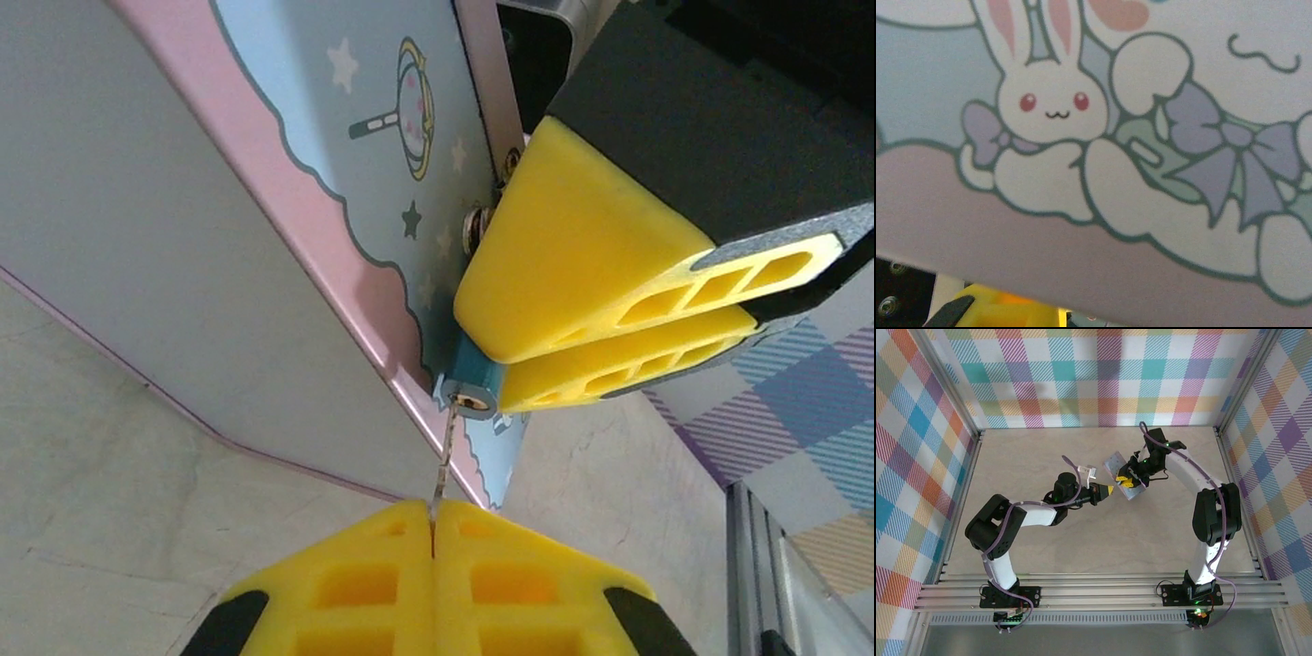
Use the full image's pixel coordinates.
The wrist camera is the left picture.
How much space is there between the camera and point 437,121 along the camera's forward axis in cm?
9.9

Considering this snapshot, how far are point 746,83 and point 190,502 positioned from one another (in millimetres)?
207

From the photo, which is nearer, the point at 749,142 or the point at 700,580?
the point at 749,142

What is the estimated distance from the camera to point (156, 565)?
0.179 meters

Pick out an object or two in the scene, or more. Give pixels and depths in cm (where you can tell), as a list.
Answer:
- key (445,458)
- padlock (474,384): 9.5 cm

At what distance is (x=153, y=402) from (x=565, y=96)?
0.192 meters

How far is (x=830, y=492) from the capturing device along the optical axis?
1.933 ft

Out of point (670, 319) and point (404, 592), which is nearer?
point (404, 592)

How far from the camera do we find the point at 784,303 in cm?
11.3

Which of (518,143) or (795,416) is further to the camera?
(795,416)

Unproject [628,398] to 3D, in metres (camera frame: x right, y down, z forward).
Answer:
(0.202, 0.069, 0.540)

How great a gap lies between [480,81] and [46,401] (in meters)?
0.180

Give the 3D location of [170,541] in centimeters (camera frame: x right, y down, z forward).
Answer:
(-9.1, 7.4, 18.6)

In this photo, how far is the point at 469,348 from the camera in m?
0.097

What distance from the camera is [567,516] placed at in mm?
352

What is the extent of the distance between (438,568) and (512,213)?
0.056 meters

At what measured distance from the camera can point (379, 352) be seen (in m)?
0.097

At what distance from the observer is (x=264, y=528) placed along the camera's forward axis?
21.1 centimetres
